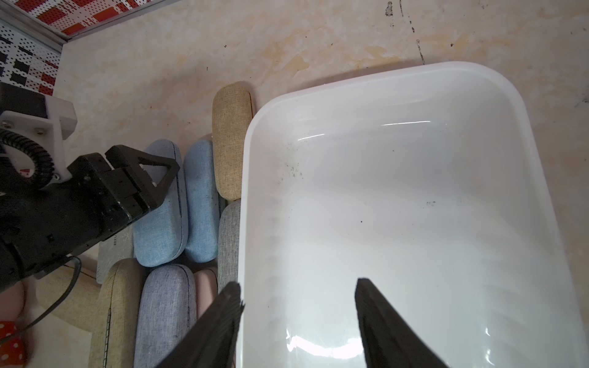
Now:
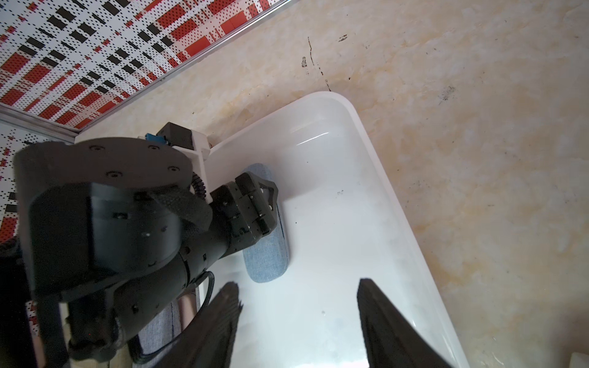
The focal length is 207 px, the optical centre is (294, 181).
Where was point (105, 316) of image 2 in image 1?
moved
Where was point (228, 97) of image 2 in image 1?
[276, 35]
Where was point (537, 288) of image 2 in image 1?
out of view
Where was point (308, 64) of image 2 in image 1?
[395, 13]
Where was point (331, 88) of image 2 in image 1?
[423, 52]
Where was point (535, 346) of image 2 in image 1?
out of view
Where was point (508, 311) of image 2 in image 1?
out of view
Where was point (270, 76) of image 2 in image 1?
[338, 18]
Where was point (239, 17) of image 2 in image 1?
out of view
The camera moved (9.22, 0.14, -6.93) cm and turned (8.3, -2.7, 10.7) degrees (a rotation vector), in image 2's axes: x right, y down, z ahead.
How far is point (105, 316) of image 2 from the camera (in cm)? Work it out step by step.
In image 1: it moved, so can't triangulate
Depth ≈ 12.3 cm
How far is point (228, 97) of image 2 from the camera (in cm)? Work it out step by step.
In image 1: (276, 35)
Lens distortion: small, but non-square pixels can throw off triangulation
Depth ≈ 44.8 cm
